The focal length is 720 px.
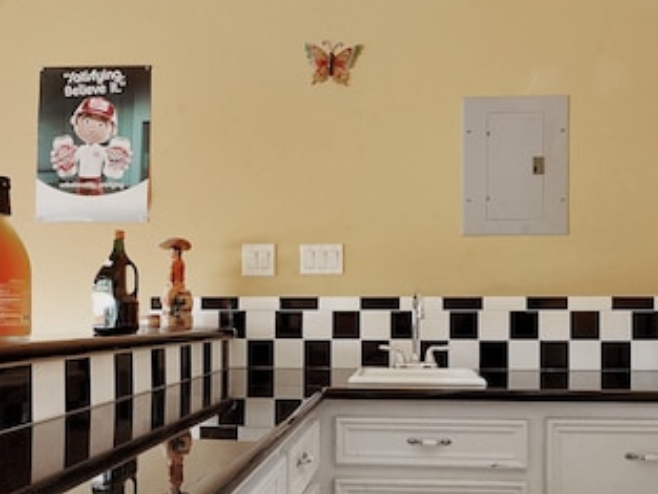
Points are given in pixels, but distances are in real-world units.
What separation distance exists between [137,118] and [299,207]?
0.66 metres

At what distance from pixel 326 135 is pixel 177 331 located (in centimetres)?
91

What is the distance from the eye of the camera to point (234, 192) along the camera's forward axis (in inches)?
102

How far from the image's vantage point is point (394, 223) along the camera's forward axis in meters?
2.49

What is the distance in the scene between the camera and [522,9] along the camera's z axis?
2491mm

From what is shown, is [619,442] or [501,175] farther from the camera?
[501,175]

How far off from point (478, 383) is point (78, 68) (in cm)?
180

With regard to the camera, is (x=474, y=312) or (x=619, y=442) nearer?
(x=619, y=442)

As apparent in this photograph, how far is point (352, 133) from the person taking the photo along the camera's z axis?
254cm

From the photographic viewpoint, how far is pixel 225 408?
157cm

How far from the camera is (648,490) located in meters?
1.77

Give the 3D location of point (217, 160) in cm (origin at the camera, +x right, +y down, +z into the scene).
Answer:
(-39, -30, 260)

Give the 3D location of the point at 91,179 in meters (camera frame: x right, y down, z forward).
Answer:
(-0.84, -0.23, 2.65)

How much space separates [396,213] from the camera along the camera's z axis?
2.50m

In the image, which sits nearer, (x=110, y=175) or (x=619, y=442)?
(x=619, y=442)

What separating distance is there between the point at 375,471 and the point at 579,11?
167cm

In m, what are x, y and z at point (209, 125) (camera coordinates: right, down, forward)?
(-0.42, -0.43, 2.61)

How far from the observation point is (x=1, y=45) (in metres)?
2.73

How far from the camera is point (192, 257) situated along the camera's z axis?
2589mm

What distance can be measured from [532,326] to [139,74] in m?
1.64

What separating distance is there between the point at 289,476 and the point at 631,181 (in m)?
1.60
